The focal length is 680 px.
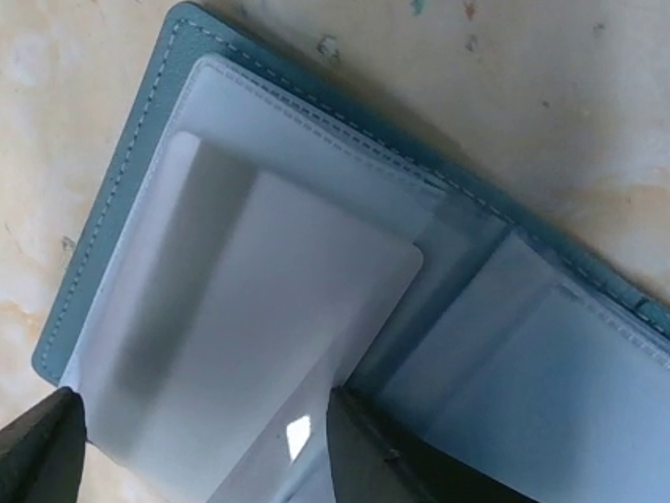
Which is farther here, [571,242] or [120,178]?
[120,178]

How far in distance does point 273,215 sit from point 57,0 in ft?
0.233

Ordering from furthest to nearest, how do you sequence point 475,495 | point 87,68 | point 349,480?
point 87,68 → point 349,480 → point 475,495

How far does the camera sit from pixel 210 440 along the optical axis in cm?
15.2

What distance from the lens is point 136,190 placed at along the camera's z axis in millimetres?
149

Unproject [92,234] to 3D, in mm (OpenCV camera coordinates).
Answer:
(-59, -4, 160)

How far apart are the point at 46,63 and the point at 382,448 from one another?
0.379 feet

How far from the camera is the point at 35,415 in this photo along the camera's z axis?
0.373ft

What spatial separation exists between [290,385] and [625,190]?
0.238ft

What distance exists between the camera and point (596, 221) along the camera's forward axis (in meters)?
0.128

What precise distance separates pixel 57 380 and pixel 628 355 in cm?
13.9

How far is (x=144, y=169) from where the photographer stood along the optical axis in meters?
0.147

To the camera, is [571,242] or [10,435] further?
[571,242]

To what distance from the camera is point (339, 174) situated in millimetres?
132

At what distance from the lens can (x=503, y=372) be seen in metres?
0.137

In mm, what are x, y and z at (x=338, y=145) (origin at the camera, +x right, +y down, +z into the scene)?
(0, -20, 131)

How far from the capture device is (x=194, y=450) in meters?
0.154

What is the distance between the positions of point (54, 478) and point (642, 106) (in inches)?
4.59

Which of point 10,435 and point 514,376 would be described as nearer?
point 10,435

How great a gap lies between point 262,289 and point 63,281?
0.063 meters

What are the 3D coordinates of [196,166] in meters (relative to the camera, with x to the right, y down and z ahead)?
(-0.028, -0.017, 0.134)

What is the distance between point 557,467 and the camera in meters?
0.137

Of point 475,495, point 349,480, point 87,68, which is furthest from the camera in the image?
point 87,68
